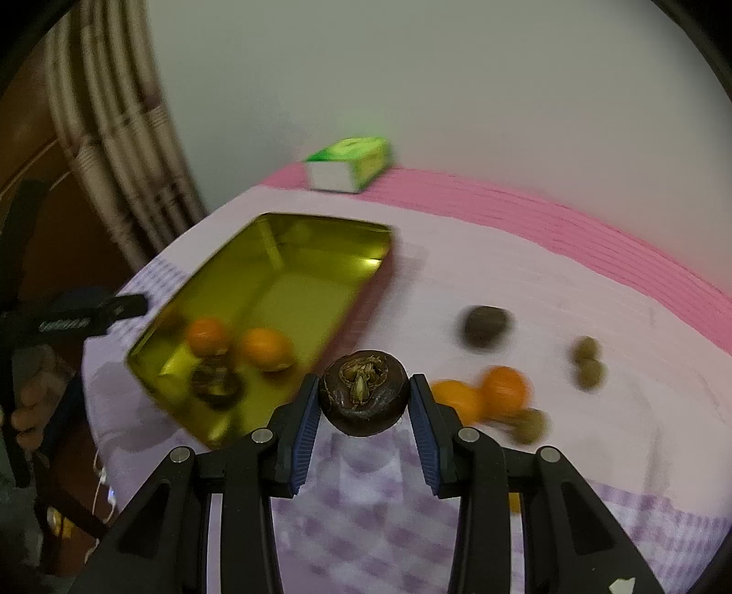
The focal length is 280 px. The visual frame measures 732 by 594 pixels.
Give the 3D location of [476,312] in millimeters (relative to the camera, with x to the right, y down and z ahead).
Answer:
(88, 2, 209)

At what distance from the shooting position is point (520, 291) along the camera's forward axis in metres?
0.248

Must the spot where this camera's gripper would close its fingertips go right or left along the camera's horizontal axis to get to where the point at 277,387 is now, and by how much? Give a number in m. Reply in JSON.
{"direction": "left", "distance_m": 0.070}

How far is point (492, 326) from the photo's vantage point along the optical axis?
194 millimetres

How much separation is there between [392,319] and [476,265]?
0.113m

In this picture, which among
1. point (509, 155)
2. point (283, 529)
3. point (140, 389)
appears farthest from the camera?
point (509, 155)

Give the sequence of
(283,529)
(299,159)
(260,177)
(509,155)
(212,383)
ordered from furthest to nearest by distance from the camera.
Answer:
1. (260,177)
2. (299,159)
3. (509,155)
4. (212,383)
5. (283,529)

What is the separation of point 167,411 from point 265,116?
672 mm

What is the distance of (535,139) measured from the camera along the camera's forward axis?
0.308m

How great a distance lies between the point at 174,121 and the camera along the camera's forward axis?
2.345ft

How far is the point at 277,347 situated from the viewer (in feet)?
0.676

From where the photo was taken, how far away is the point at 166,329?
22.9cm

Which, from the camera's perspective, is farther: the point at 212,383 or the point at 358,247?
the point at 358,247

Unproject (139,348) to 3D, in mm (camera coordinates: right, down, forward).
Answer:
(-210, 36, 200)

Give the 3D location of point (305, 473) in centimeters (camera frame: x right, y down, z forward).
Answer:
(-1.9, 5.3, 7.9)

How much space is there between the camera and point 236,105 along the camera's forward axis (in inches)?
21.51

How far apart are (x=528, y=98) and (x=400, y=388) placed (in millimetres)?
434

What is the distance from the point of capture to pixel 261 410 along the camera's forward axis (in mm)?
200

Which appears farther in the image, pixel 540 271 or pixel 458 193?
pixel 458 193

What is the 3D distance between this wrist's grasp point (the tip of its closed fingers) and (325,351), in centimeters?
5.5

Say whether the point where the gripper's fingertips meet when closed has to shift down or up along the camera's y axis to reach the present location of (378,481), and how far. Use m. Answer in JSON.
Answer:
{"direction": "down", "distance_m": 0.074}

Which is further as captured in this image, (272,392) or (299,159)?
(299,159)

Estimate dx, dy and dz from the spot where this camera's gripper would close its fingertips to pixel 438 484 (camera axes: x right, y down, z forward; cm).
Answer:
(2.0, 1.2, -6.4)

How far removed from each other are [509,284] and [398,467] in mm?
202

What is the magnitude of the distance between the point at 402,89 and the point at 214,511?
0.585 m

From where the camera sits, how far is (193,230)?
1.411 feet

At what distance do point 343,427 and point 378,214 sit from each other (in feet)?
1.057
